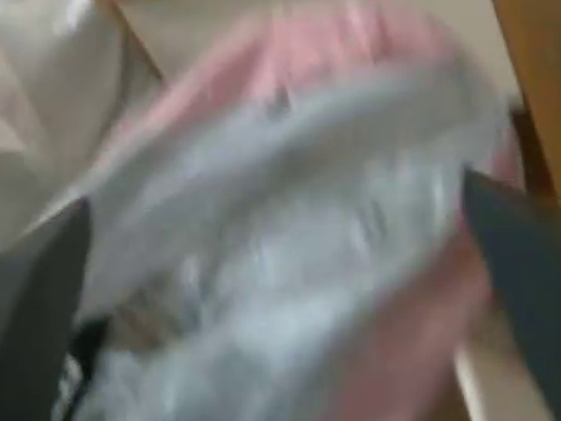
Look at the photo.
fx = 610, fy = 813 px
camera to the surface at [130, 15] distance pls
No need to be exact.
59 cm
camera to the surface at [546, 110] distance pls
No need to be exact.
46 cm
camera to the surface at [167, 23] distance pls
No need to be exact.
56 cm
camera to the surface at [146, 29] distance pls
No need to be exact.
58 cm
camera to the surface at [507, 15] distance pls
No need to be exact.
41 cm
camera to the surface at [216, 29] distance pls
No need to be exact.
53 cm
